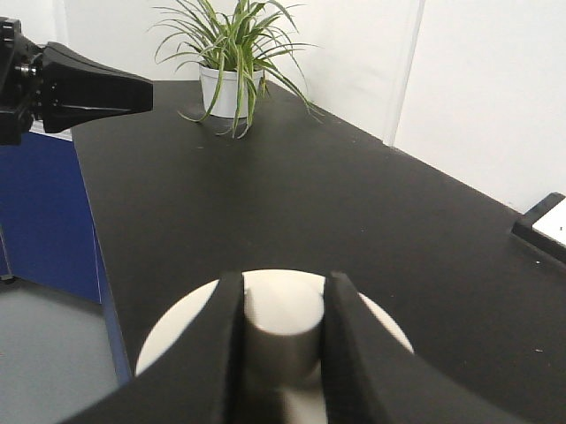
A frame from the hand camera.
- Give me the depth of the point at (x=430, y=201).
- 33.5 inches
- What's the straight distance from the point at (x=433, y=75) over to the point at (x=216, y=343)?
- 40.0 inches
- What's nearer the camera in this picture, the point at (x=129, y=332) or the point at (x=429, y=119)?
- the point at (x=129, y=332)
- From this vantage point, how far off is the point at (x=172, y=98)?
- 51.5 inches
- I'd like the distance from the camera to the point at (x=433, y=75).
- 39.0 inches
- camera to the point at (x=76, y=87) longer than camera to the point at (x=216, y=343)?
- yes
